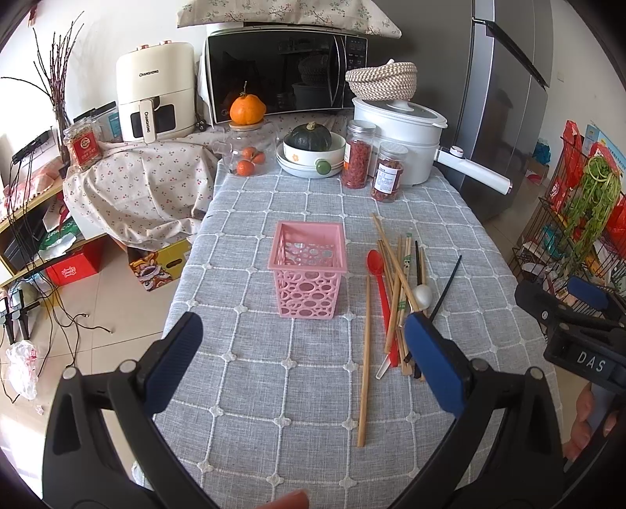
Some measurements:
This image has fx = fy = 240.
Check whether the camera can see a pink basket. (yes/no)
yes
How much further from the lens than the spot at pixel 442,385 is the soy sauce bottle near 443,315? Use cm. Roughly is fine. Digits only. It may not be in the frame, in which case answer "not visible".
not visible
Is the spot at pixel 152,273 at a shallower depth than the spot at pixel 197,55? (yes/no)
no
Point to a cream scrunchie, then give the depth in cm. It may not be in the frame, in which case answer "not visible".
not visible
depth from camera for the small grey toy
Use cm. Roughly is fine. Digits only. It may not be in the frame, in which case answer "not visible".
not visible
